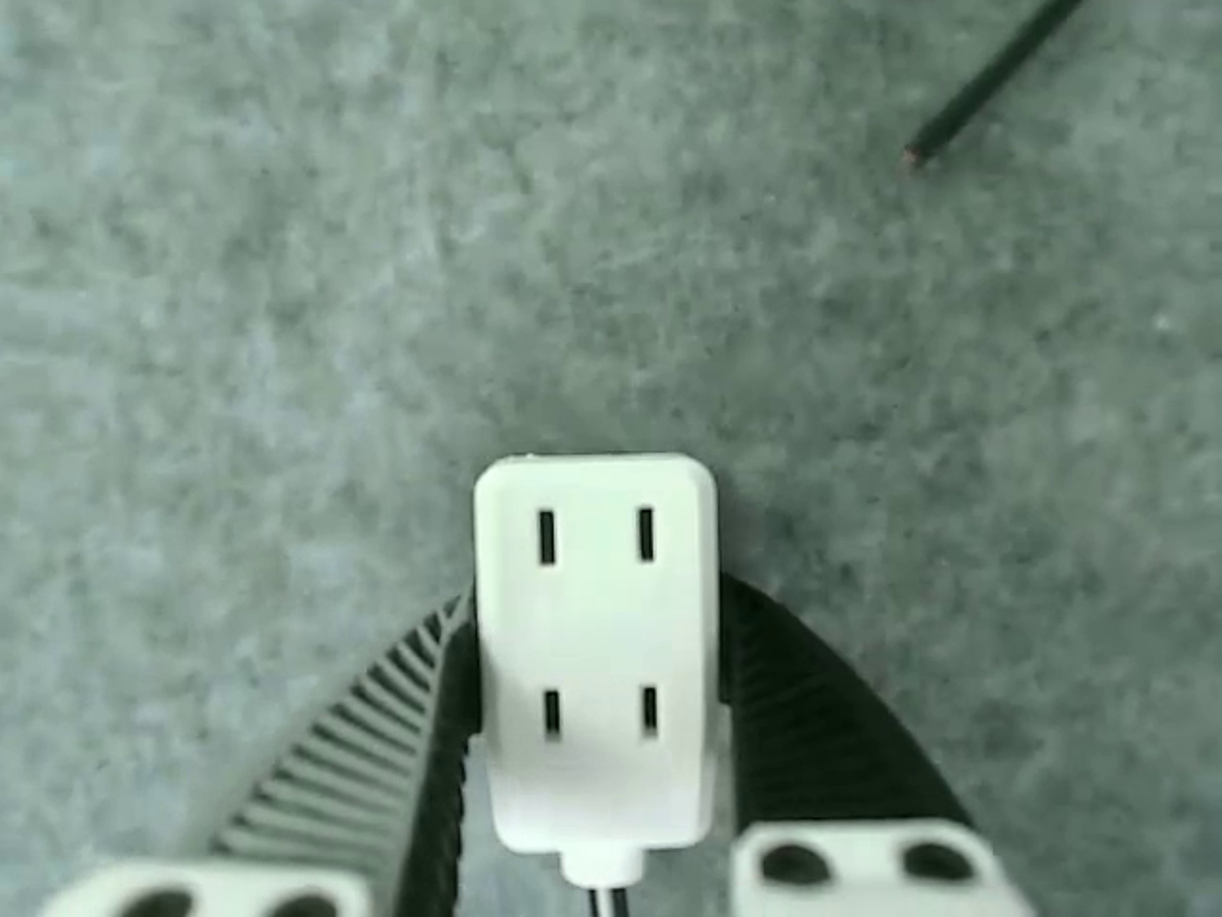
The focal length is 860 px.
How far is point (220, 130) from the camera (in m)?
0.10
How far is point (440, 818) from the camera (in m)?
0.09
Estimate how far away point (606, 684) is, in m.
0.10
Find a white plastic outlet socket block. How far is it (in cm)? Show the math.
Location: (596, 545)
Opposite edges: (482, 671), (715, 671)
Size in the image = 715 - 482 = 233 px
Physical size ≈ 2.7 cm
Depth = focal length * physical size / size in the image = 860 * 2.7 / 233 = 10.0 cm
